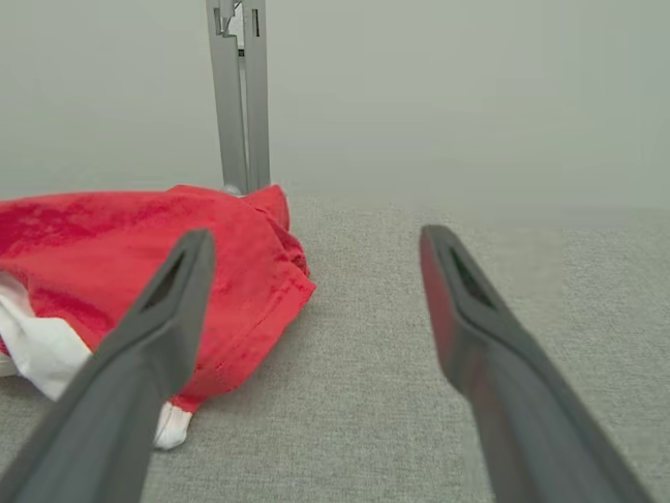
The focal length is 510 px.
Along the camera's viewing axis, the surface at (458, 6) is 653 mm out.
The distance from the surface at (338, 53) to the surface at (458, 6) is 167 mm.
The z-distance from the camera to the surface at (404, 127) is 741 mm.
